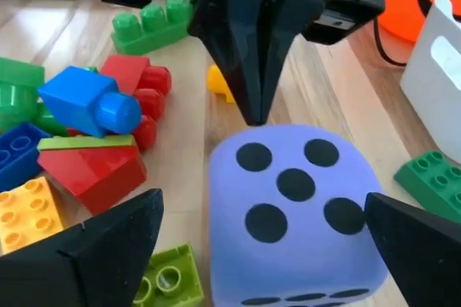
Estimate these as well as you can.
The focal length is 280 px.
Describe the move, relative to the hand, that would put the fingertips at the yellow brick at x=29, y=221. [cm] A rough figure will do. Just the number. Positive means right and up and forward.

(-14, -4, +5)

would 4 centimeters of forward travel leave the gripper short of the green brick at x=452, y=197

yep

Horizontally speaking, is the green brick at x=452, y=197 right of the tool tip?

yep

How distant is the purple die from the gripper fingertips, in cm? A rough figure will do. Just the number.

2

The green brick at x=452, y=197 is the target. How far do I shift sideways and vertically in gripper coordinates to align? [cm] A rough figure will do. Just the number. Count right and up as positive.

(+13, -4)

